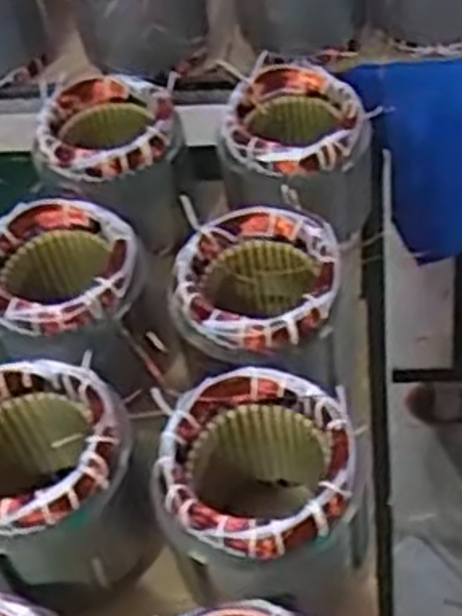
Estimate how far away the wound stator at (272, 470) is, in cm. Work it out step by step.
Opposite edges: (256, 366), (256, 597)
True size ≈ 17.7 cm
Apparent size = 597 - 366 = 231 px
Focal length ≈ 930 px
Depth = focal length * true size / apparent size = 930 * 17.7 / 231 = 71.3 cm
